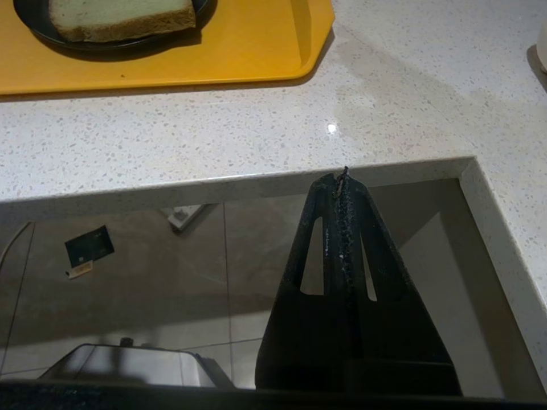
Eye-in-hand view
Q: distance between the spot at 25,250 and the spot at 461,146? Use centimetres.
134.6cm
Between the spot at 50,28 and the spot at 440,314, which is nearer the lens?
the spot at 50,28
How much farther from the camera is the spot at 25,250 than the spot at 461,146? Use centimetres.
90.8cm
